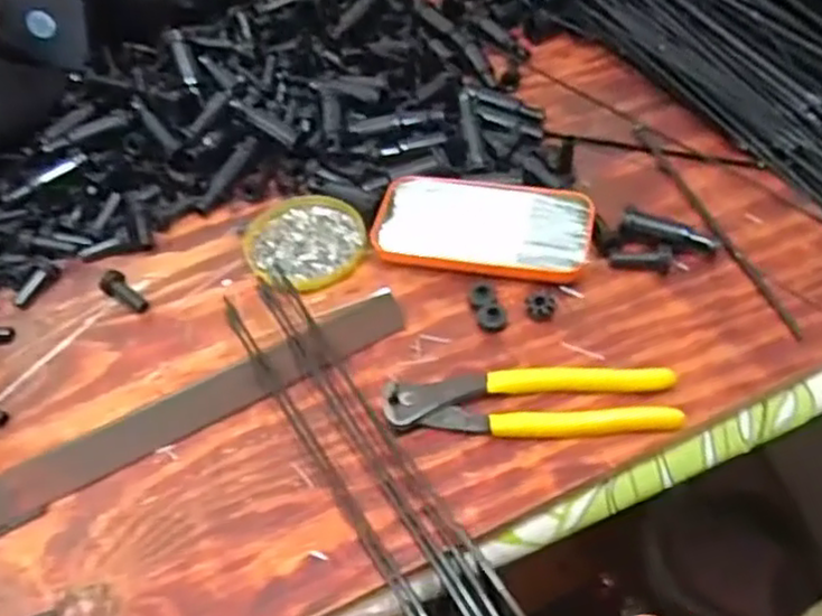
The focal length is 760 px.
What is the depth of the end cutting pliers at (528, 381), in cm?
43.8
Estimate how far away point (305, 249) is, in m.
0.535
